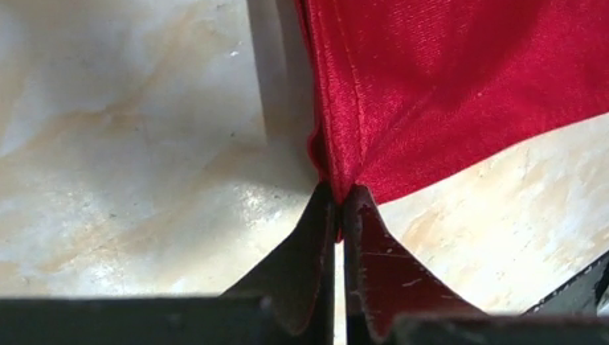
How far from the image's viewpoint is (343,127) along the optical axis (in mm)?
133

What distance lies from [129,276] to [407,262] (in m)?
0.071

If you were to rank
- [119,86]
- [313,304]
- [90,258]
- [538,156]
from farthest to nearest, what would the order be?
[538,156] > [90,258] > [119,86] > [313,304]

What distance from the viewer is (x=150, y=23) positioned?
9.6 cm

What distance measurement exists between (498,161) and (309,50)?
0.380 feet

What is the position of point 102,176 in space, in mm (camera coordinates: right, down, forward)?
(-38, 1, 112)

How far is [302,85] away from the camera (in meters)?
0.125

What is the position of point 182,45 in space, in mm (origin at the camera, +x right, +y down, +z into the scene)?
(-22, -23, 102)

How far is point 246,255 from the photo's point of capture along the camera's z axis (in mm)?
157

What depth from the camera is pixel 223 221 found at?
0.464ft

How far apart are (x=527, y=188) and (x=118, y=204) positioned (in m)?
0.178

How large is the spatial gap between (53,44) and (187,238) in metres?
0.061

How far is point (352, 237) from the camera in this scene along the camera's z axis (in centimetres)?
10.7

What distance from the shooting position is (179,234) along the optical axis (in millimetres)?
136

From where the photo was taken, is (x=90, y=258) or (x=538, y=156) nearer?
(x=90, y=258)

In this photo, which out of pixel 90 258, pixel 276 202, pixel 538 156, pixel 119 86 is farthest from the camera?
pixel 538 156

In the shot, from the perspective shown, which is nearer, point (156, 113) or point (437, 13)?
point (156, 113)

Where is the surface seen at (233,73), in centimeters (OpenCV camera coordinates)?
(-1.4, -2.0, 11.3)

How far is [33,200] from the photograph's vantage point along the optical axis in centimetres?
10.8

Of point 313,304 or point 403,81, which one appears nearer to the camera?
point 313,304

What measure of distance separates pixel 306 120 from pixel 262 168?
0.050 ft

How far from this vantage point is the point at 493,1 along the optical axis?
0.139 metres
